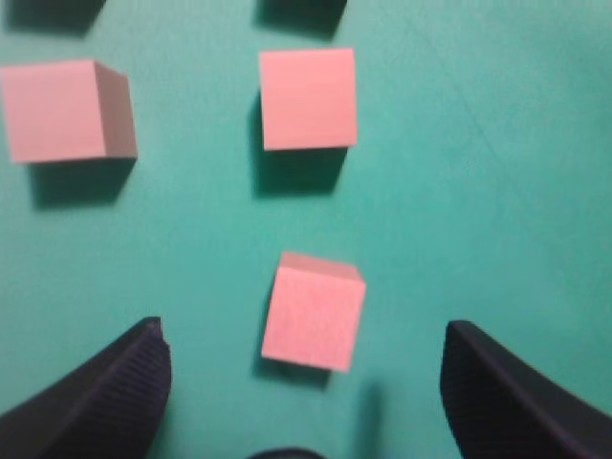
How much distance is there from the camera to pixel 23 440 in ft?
0.220

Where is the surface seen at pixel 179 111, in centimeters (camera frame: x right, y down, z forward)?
(-4.8, -3.8, 17.7)

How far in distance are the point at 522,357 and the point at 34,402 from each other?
7.05 inches

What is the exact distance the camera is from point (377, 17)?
0.177 metres

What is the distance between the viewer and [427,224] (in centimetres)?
18.7

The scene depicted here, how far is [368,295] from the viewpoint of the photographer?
7.44 inches

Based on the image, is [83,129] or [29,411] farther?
[83,129]

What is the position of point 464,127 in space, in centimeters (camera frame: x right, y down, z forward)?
(6.1, -3.3, 18.4)

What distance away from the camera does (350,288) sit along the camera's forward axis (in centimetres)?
15.7

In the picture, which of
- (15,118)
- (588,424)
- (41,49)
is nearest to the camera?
(588,424)

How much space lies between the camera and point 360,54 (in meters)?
0.179

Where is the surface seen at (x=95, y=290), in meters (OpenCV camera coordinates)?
(-0.083, 0.030, 0.183)

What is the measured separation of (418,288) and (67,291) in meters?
0.137

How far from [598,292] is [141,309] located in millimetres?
184

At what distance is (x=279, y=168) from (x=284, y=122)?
0.102 feet

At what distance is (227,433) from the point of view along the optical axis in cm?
19.2

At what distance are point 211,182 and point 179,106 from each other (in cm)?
3.1

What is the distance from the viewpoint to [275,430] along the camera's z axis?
0.192m

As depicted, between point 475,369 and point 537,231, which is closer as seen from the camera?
point 475,369

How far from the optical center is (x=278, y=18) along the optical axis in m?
0.174

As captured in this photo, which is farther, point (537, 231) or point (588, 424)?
point (537, 231)

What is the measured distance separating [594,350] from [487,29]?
13.8 centimetres

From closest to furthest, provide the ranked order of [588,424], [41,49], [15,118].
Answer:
[588,424] → [15,118] → [41,49]
